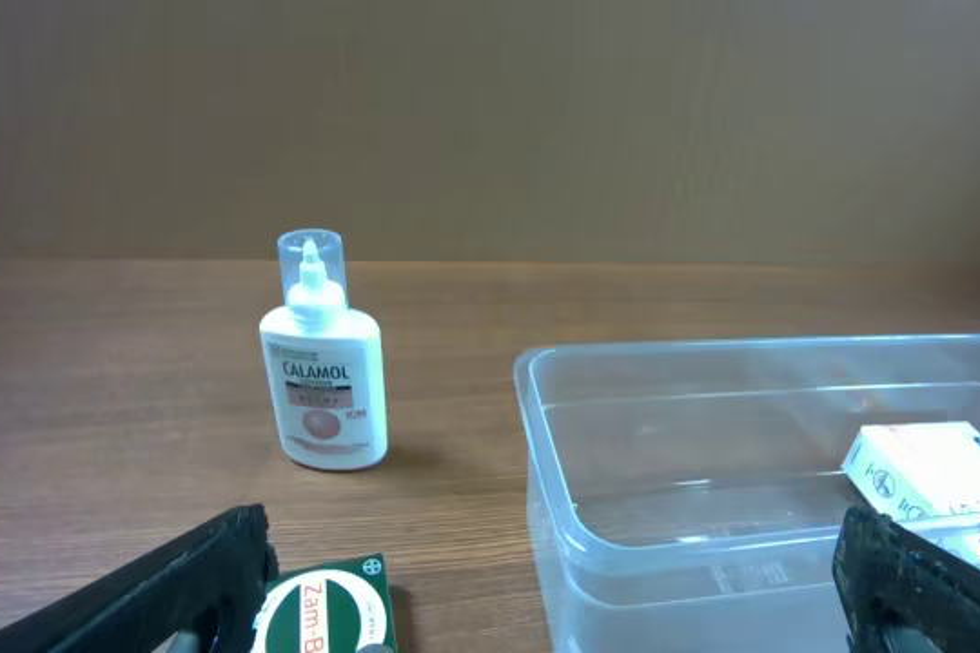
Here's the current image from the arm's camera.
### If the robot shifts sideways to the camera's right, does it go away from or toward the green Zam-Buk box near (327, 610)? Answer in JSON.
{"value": "away from"}

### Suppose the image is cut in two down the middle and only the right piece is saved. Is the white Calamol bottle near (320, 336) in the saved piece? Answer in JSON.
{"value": "no"}

